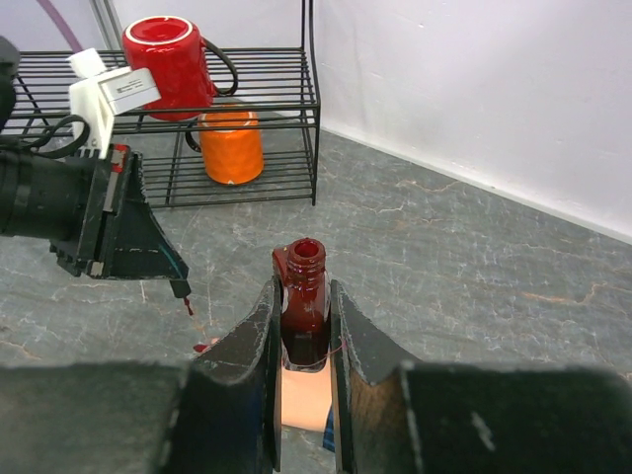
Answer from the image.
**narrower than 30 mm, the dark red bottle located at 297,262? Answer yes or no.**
Yes

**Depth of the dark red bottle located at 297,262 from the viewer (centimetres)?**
About 12.1 cm

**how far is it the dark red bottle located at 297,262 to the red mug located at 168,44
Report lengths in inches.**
About 14.7 in

